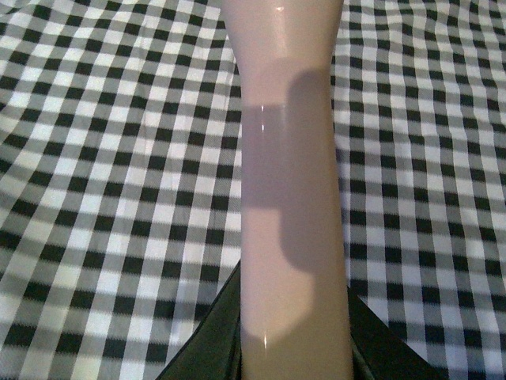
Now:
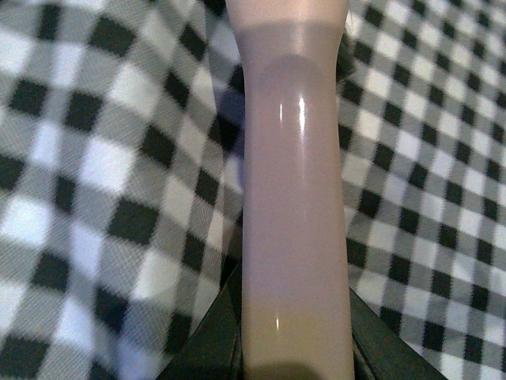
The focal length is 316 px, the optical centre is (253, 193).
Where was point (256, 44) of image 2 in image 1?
moved
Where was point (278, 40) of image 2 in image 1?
moved
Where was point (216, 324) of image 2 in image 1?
on the gripper
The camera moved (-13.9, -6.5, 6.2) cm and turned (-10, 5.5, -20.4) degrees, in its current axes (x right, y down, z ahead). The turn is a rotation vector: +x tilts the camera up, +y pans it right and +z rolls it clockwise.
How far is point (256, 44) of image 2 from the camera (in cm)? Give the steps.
In image 1: it moved, so can't triangulate
Estimated depth ≈ 8.1 cm
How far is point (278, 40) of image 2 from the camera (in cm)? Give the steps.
In image 1: it moved, so can't triangulate
Estimated depth ≈ 7.9 cm
